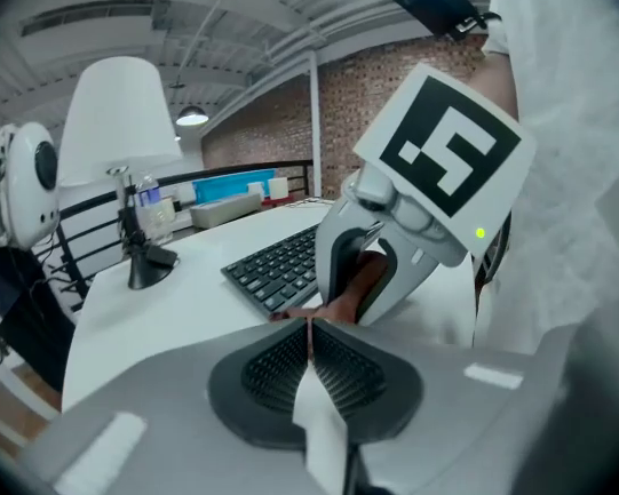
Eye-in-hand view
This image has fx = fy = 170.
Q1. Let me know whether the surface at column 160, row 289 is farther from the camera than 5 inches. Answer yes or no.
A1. Yes.

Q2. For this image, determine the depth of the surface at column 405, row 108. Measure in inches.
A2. Roughly 2.5 inches.

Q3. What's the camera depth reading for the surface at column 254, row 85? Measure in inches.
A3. Roughly 99.5 inches.

